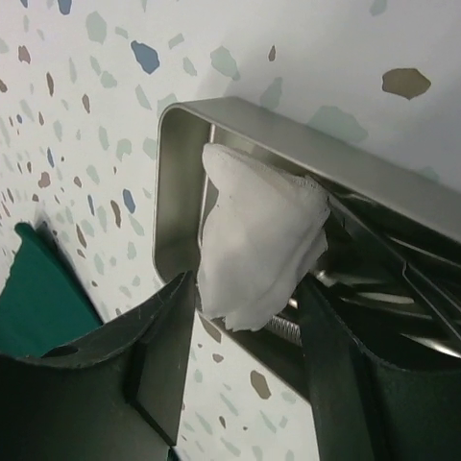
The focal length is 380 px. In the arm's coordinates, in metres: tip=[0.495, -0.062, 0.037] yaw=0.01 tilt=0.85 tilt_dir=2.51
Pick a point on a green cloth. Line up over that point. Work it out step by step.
Green cloth: pixel (43, 311)
Where the gripper would land: (245, 281)
Offset right in the picture ≈ -0.322 m
Offset up in the picture ≈ -0.173 m
Picture right, in the arm's axes = (cos(yaw), sin(yaw)) = (cos(0.01), sin(0.01)) = (1.000, 0.010)
Picture up, in the arm's axes = (-sin(yaw), cos(yaw)) = (-0.010, 1.000)
Move = offset right × picture right + offset up × picture up = -0.322 × (1.000, 0.010) + (-0.173) × (-0.010, 1.000) = (-0.320, -0.176) m
Goal = tip + move = (0.495, -0.062) + (-0.320, -0.176) = (0.175, -0.238) m
Distance to move = √((-0.320)² + (-0.176)²) = 0.365 m
Lined up to begin with (within 0.02 m)? 0.365 ≥ 0.02, so no
